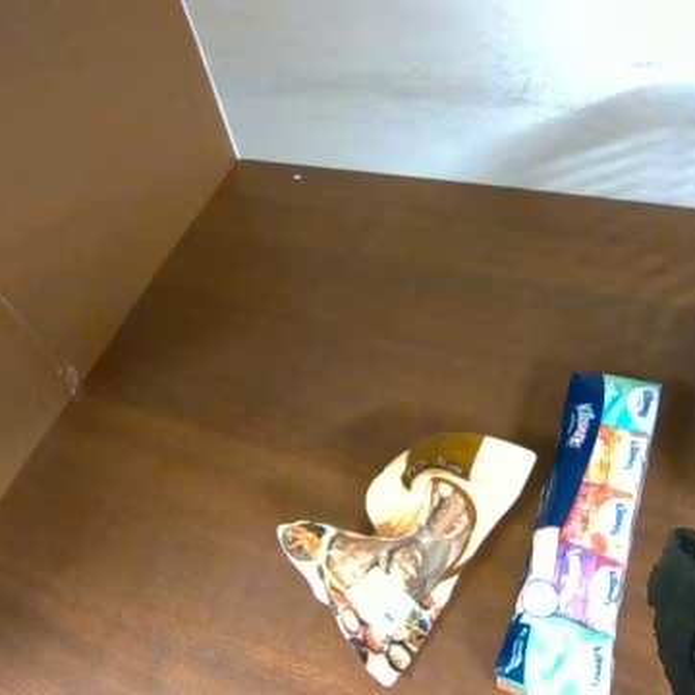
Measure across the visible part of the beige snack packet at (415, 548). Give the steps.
Real span ~ 19.6 cm
Opposite edges: (331, 608), (530, 468)
Apparent span = sqrt((530 - 331)**2 + (608 - 468)**2) = 243 px
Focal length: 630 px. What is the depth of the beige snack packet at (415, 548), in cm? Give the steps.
Distance from the camera = focal length * real span / apparent span = 630 * 19.6 / 243 = 50.8 cm
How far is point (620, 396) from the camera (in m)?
0.527
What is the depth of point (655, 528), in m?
0.515
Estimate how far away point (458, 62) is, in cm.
68.3
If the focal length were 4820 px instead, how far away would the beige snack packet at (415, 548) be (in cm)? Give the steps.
Distance from the camera = focal length * real span / apparent span = 4820 * 19.6 / 243 = 388.8 cm
